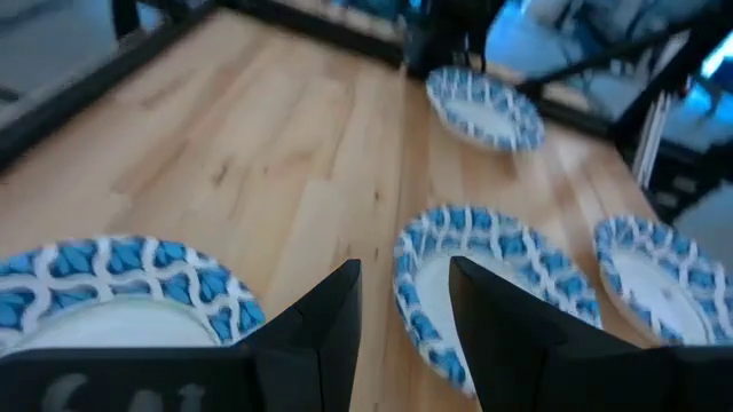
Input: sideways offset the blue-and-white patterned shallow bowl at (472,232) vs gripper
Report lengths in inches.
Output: right by 3.5
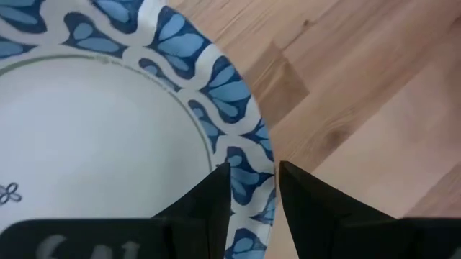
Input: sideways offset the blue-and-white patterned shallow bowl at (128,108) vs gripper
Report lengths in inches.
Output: left by 2.6
